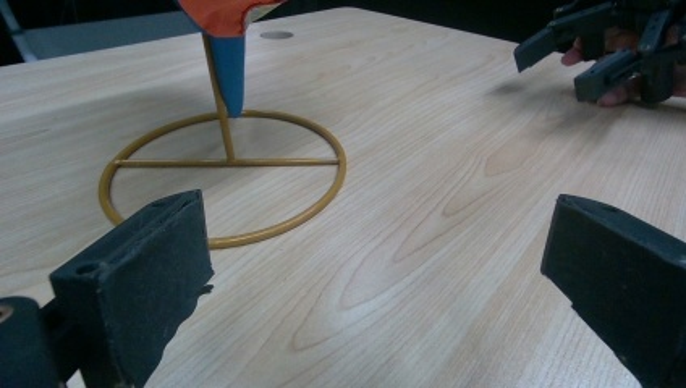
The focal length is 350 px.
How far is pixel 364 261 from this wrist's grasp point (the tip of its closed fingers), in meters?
0.07

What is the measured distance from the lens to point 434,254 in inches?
7.30

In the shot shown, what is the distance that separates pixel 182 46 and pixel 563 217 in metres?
0.51

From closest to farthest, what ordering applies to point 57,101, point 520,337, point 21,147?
point 520,337
point 21,147
point 57,101

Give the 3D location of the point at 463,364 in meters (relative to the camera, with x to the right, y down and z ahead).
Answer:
(0.048, 0.068, 0.139)

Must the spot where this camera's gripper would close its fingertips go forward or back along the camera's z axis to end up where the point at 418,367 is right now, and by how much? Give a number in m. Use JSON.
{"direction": "forward", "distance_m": 0.024}

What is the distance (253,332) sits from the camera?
14.7 centimetres

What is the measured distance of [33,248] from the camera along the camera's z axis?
0.591 ft

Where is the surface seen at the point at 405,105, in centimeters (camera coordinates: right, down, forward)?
(5.9, -8.5, 33.6)

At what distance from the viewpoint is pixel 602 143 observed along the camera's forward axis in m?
0.29

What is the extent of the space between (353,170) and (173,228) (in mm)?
178

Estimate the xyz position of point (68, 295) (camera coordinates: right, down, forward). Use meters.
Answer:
(-0.044, 0.016, 0.056)

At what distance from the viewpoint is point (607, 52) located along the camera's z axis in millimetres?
339

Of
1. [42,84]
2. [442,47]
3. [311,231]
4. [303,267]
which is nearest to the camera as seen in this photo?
[303,267]

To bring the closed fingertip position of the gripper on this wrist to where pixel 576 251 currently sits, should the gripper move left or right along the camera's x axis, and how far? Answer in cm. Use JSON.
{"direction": "right", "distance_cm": 4.4}

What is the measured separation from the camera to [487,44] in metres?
0.52

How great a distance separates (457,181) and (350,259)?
102 mm

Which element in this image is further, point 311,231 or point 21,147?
point 21,147

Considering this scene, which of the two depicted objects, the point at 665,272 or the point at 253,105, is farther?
the point at 253,105

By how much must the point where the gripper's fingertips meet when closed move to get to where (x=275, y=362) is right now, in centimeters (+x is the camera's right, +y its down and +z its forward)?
(-3.6, 5.9, 2.4)

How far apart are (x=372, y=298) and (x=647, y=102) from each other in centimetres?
36.8

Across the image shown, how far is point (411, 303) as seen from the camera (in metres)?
0.16

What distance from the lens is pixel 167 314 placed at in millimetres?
73

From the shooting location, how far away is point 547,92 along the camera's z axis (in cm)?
37.5

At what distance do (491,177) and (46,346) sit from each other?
245 millimetres

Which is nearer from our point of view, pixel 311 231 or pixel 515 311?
pixel 515 311

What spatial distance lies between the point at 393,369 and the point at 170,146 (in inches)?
8.72
